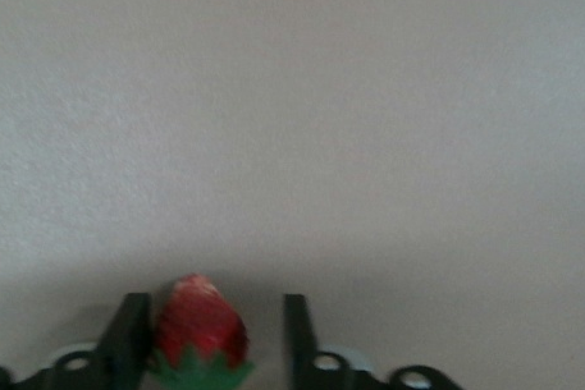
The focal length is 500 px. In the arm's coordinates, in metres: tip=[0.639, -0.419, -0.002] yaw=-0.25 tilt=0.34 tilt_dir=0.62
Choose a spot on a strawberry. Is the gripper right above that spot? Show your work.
Strawberry: pixel (200, 336)
Spot straight below the gripper: (214, 322)
Error right in the image ≈ -0.007 m
Error up in the image ≈ 0.000 m
Image right, in the arm's axes = (cos(yaw), sin(yaw)) = (cos(-0.25), sin(-0.25)) = (0.969, -0.247)
Image up, in the arm's axes = (-sin(yaw), cos(yaw)) = (0.247, 0.969)
Move = error right × image right + error up × image up = -0.007 × (0.969, -0.247) + 0.000 × (0.247, 0.969) = (-0.007, 0.002) m
New position = tip + move = (0.639, -0.419) + (-0.007, 0.002) = (0.632, -0.417) m
Length of the move = √((-0.007)² + 0.002²) = 0.007 m
Lined up (within 0.02 m)? 0.007 < 0.02, so yes
